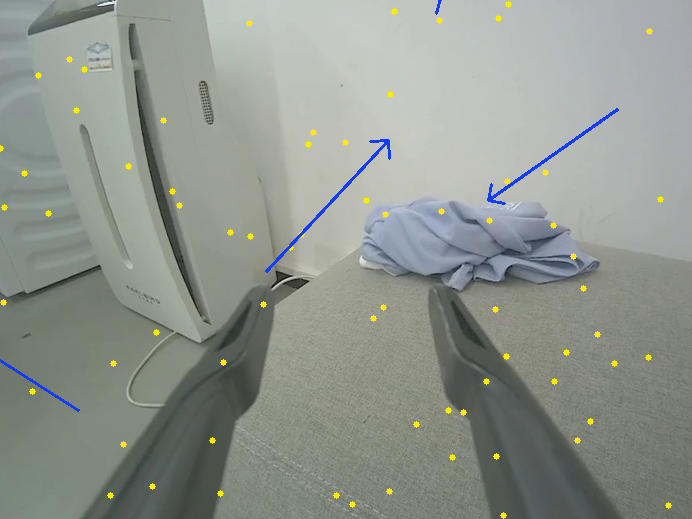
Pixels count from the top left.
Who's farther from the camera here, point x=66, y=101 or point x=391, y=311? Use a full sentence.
In terms of distance to the camera, between point x=66, y=101 and point x=391, y=311 the larger belongs to point x=66, y=101.

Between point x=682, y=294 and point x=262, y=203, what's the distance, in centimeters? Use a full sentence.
The segment joining point x=682, y=294 and point x=262, y=203 has a length of 95.9 cm.

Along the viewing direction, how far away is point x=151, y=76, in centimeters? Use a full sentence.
From the viewpoint of this photo, point x=151, y=76 is 69.3 cm away.

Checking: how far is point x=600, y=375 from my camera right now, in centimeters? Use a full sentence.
In camera coordinates, point x=600, y=375 has a depth of 29.2 cm.

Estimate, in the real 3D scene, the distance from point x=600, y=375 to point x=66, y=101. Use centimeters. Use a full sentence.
The actual distance between point x=600, y=375 and point x=66, y=101 is close to 103.0 cm.

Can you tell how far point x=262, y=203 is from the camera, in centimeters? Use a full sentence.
In camera coordinates, point x=262, y=203 has a depth of 110.9 cm.

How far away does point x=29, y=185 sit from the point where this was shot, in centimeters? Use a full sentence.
From the lens, point x=29, y=185 is about 113.9 cm away.

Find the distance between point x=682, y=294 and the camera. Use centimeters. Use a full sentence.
The z-distance from the camera to point x=682, y=294 is 37.6 cm.

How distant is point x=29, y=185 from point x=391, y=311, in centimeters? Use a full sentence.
Point x=391, y=311 and point x=29, y=185 are 125.7 cm apart.

